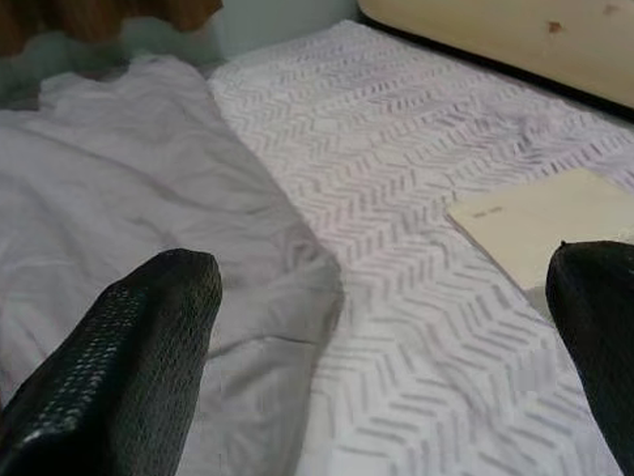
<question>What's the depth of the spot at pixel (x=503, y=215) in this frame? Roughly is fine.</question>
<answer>0.58 m</answer>
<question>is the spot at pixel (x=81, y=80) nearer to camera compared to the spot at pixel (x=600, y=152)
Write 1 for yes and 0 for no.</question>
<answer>0</answer>
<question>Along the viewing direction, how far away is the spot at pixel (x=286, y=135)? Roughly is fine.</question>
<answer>0.79 m</answer>
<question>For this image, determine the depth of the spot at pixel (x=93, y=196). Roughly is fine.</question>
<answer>0.65 m</answer>
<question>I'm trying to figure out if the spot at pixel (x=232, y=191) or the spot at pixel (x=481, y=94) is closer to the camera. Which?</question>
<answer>the spot at pixel (x=232, y=191)</answer>
